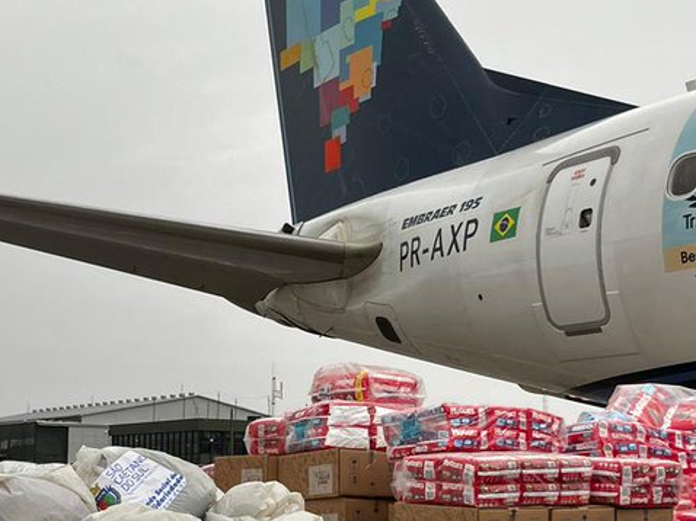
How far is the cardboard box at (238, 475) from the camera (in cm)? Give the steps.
Edge pixels: (211, 476), (272, 467)
Real size ≈ 29.3 cm
Size in the image = sqrt((272 - 211)^2 + (476 - 467)^2) = 62 px
Focal length ≈ 1160 px
Depth = focal length * real size / size in the image = 1160 * 29.3 / 62 = 548.2 cm
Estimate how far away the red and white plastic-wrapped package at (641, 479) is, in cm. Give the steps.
Edge pixels: (590, 482), (681, 482)
Real size ≈ 31.5 cm
Size in the image = 681 - 590 = 91 px
Depth = focal length * real size / size in the image = 1160 * 31.5 / 91 = 401.5 cm
